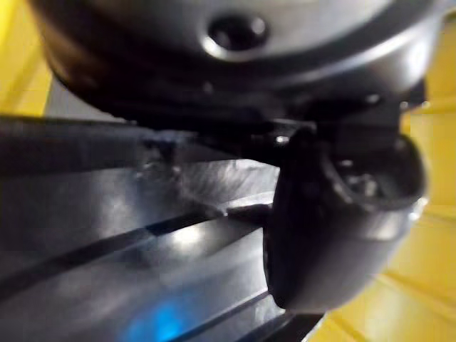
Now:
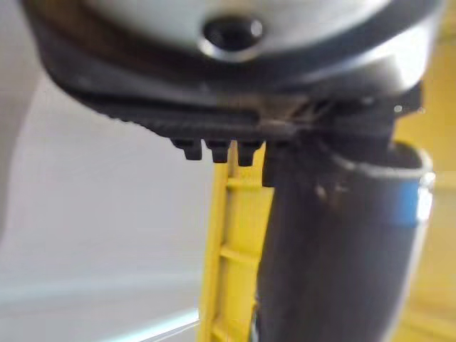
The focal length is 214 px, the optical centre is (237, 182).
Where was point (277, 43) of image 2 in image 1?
moved
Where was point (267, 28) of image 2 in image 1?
moved
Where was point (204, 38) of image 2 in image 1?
moved
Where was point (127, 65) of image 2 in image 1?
on the gripper
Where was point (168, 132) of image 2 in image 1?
on the gripper
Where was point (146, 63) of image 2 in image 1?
on the gripper
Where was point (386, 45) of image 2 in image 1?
on the gripper
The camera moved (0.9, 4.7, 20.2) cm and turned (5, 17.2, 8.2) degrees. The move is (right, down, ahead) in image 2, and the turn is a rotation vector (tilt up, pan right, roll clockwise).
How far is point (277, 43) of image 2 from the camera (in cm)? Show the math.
In image 1: it moved, so can't triangulate
Estimated depth ≈ 4.9 cm
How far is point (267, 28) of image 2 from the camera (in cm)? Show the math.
In image 1: it moved, so can't triangulate
Estimated depth ≈ 4.8 cm
